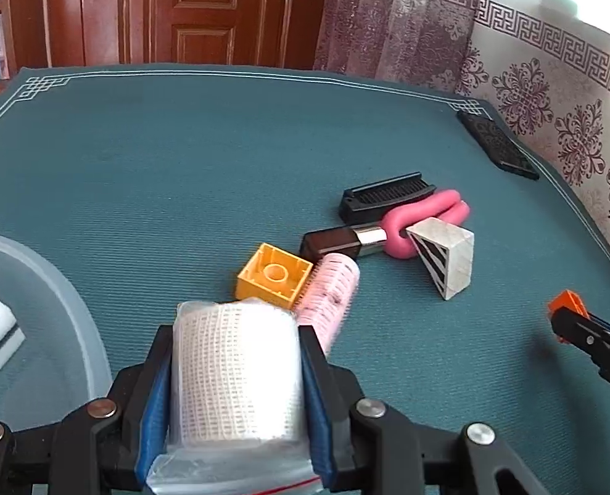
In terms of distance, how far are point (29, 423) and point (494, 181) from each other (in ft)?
1.527

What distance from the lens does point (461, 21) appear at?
54.2 cm

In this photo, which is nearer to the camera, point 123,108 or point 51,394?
point 51,394

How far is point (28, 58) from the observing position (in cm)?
77.0

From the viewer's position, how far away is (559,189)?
1.431 feet

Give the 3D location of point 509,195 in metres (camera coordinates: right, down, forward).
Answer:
(0.234, -0.055, 0.380)

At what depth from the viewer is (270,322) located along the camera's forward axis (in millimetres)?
98

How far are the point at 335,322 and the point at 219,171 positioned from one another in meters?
0.172

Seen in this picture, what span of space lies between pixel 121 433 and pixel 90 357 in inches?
3.22

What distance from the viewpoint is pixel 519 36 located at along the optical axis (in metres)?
0.504

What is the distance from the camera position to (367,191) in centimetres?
29.7

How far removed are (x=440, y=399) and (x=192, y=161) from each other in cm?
26.0

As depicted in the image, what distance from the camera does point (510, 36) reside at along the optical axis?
1.681 feet

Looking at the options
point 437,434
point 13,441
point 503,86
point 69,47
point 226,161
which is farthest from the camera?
point 69,47

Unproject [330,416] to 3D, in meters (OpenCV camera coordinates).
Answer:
(0.007, 0.037, 0.077)

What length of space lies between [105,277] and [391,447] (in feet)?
0.638

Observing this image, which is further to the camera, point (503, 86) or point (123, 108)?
point (503, 86)

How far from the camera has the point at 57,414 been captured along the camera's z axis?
13.6 centimetres

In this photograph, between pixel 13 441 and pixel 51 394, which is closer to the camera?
pixel 13 441

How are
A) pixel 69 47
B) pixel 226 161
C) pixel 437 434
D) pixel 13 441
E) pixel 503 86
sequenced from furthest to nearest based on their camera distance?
pixel 69 47 → pixel 503 86 → pixel 226 161 → pixel 437 434 → pixel 13 441

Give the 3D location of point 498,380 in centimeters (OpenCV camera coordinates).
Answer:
(12.6, 8.2, 20.9)

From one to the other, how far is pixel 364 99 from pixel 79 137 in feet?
1.192

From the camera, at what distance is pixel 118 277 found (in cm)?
20.6
